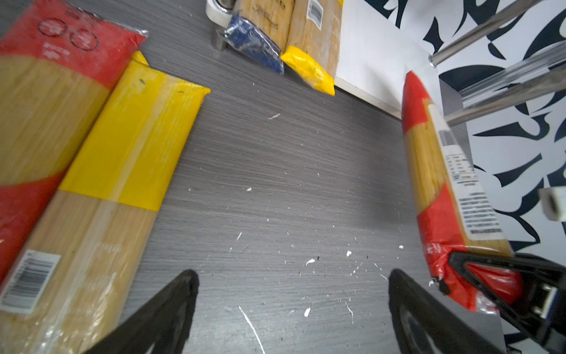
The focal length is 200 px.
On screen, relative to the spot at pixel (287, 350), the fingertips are higher.
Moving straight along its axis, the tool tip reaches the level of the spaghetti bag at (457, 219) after 4.6 in.
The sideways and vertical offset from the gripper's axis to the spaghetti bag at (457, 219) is 7.7 in right and 2.5 in down.
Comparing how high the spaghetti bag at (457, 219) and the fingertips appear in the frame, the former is higher.
